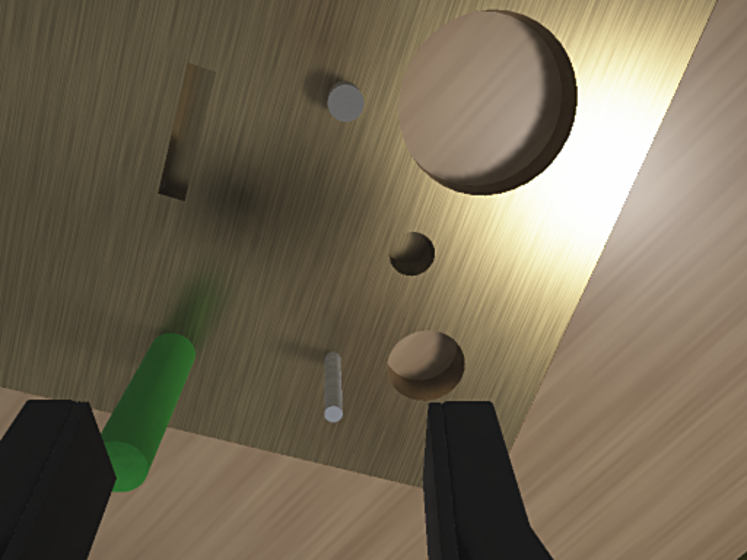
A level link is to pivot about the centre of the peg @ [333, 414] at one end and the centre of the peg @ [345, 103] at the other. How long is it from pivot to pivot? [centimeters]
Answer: 8.6
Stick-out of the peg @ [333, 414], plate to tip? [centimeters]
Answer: 3.5
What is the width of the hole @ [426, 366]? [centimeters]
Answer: 2.7
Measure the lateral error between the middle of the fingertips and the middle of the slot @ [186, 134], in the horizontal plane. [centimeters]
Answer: 4.8
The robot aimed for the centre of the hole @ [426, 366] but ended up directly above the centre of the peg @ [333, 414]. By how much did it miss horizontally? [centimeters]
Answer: 3.2
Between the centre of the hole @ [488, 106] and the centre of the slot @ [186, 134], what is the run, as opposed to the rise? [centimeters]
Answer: 9.1
